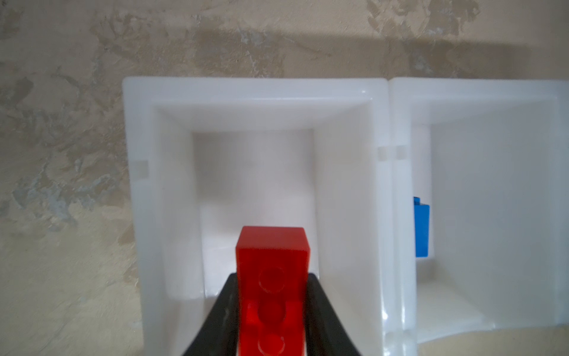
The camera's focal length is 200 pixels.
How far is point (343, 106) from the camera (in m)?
0.107
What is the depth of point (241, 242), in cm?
8.0
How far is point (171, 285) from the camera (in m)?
0.090
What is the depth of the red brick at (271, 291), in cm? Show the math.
True size ≈ 2.6 cm
Edge pixels: (239, 291), (305, 291)
Apparent size = 305 − 239 = 66 px
Depth = focal length × true size / apparent size = 200 × 2.6 / 66 = 7.9 cm
